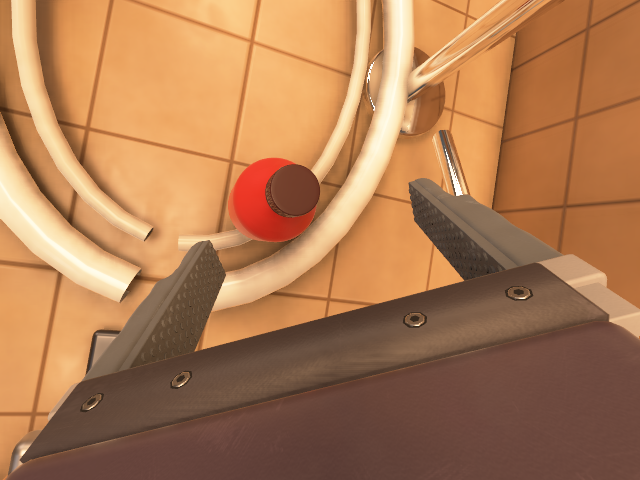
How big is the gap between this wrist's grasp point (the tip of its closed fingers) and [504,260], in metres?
0.107

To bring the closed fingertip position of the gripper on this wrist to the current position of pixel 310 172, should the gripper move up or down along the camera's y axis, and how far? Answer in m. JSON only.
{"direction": "up", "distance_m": 0.036}

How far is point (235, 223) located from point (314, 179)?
4.38 inches

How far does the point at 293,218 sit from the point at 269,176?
0.110 feet

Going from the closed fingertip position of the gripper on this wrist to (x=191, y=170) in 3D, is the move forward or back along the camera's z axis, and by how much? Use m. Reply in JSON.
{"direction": "forward", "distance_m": 0.152}

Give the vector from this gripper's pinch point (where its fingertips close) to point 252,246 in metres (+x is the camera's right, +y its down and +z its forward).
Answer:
(-0.068, 0.012, 0.171)

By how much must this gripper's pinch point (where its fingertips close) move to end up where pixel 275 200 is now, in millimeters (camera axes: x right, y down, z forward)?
(-23, -18, 15)

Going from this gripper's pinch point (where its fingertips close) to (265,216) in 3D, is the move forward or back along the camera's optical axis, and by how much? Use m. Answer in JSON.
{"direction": "forward", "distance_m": 0.049}

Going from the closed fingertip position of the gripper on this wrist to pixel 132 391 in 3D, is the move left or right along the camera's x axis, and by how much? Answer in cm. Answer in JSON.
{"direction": "left", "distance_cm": 3.6}

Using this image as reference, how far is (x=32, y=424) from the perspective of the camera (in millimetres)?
298

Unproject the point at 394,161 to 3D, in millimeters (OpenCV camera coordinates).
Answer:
(91, -96, 410)

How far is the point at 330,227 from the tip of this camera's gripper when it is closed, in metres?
0.166

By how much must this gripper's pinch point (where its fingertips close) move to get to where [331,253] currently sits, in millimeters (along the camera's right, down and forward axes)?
(17, 21, 200)

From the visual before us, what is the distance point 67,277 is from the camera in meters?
0.291

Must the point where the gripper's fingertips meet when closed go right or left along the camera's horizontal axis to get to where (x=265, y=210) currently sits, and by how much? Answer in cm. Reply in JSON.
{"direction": "left", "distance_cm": 3.4}

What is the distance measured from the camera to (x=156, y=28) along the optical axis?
12.82 inches

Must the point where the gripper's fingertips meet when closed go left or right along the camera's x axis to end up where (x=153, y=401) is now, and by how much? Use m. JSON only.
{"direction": "left", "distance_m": 0.030}

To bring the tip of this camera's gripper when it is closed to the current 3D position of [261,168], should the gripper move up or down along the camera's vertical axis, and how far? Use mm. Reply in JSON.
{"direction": "up", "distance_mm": 46}

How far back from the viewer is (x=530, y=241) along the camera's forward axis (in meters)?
0.098
